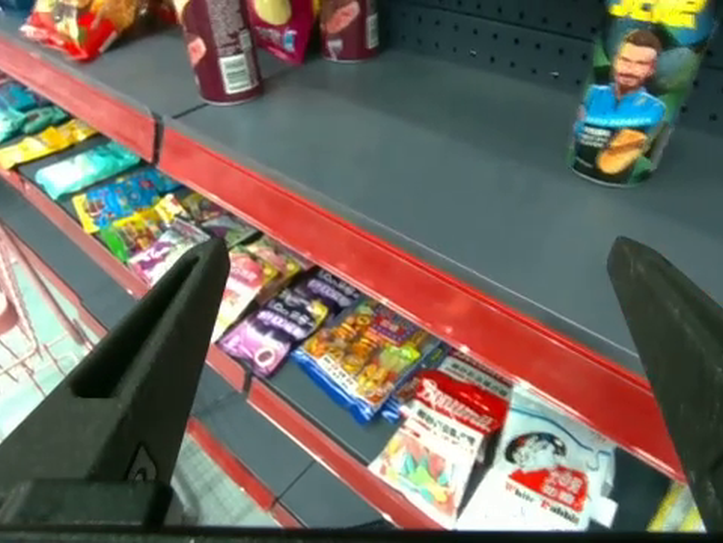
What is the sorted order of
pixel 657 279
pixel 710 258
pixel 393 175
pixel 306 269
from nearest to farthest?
pixel 657 279
pixel 710 258
pixel 393 175
pixel 306 269

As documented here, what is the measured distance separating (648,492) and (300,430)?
45.5 centimetres

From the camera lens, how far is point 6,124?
130.5 centimetres

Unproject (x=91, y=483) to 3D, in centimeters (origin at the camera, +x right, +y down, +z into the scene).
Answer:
(-3.6, 2.8, 6.6)

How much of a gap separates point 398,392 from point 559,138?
1.348 feet

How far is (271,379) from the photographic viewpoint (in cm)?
74.8

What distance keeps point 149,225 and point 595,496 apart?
35.24 inches

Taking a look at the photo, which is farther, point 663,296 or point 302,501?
point 302,501

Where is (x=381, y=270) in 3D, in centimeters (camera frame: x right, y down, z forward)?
(1.3, 0.0, 33.7)

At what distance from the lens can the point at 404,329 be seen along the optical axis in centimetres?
76.0

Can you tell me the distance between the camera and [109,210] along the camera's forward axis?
1.039m

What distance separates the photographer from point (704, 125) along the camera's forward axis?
0.434 meters

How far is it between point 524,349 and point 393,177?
0.169 m

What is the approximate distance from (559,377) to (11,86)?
5.738 feet

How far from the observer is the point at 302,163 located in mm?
401

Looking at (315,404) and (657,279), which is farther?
(315,404)

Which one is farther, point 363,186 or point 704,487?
point 363,186

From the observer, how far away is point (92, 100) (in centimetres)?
54.7

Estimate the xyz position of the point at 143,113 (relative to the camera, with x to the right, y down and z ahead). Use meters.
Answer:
(-0.211, -0.152, 0.490)

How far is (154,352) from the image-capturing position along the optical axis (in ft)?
0.292

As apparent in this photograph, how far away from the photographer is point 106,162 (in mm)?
1176

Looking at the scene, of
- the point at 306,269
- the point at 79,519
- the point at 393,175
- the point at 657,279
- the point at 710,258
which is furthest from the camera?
the point at 306,269
